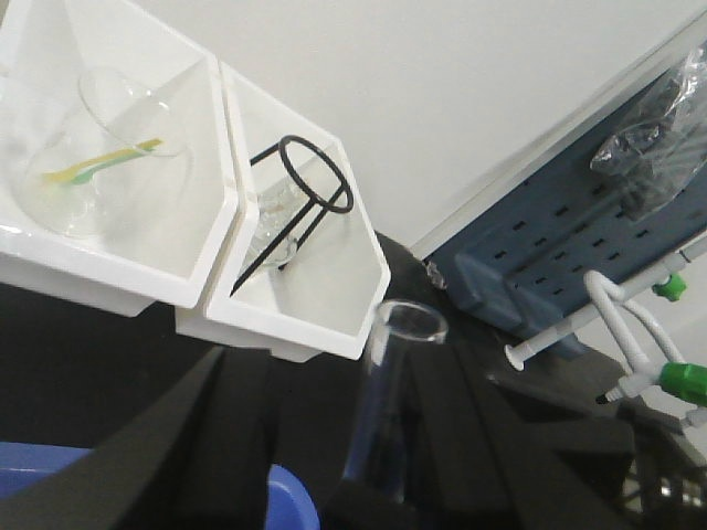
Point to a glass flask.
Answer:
(101, 155)

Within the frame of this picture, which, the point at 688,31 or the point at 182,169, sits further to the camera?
the point at 688,31

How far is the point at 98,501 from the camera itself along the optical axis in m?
0.062

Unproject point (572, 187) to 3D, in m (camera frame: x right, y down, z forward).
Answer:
(0.341, -0.091, 0.779)

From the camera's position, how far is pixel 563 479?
2.84 inches

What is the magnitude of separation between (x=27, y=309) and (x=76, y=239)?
0.234 feet

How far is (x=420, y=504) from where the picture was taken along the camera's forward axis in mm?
82

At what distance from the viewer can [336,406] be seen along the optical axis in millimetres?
491

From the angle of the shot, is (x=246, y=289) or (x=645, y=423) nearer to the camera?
(x=645, y=423)

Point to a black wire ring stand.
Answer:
[310, 188]

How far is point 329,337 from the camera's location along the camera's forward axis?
17.07 inches

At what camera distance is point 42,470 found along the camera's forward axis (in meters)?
0.256

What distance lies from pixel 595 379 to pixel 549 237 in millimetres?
441

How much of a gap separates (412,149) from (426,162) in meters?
0.035

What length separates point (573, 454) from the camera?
147 millimetres

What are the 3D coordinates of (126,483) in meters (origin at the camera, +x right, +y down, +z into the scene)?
(-0.024, 0.027, 0.066)

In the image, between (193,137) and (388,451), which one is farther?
(193,137)

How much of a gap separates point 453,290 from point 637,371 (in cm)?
25.7

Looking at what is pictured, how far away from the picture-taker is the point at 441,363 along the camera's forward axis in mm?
99
